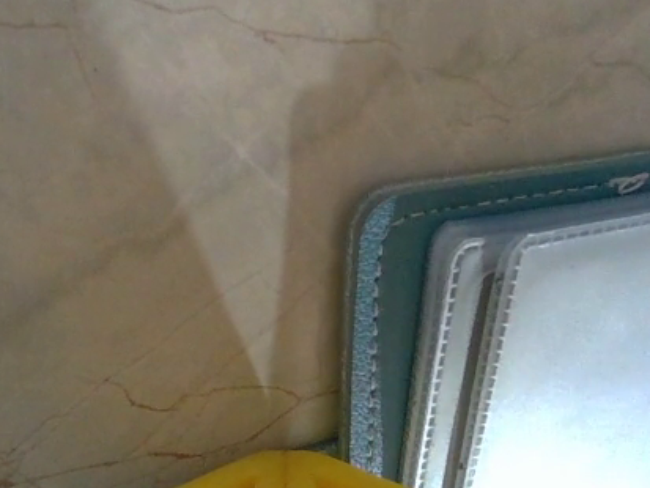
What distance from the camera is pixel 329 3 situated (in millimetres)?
66

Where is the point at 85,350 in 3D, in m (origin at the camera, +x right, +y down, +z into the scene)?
(-0.028, 0.013, 0.071)

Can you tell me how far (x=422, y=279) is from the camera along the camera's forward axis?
0.081m

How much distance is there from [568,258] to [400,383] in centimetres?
2.8

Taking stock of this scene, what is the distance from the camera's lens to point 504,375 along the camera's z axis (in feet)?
0.284

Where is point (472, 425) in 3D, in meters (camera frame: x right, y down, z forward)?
(0.021, 0.026, 0.089)

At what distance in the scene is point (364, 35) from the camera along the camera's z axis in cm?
6.9

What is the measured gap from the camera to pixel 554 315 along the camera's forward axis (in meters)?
0.085

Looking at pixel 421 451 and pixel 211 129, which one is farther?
pixel 421 451

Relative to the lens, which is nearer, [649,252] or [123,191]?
[123,191]

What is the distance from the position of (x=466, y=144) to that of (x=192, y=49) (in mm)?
38

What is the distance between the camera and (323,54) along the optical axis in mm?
68

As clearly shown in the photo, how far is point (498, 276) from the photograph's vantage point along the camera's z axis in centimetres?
7.9

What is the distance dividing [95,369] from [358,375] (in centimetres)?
3.4

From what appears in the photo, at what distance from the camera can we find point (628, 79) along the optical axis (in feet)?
0.288

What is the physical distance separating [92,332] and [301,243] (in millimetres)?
27

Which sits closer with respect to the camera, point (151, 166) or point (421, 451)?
point (151, 166)

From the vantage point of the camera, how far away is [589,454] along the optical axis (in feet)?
0.340

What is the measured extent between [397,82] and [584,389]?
0.055 m

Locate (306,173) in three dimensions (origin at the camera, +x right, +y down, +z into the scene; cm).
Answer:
(-0.2, -0.8, 7.4)
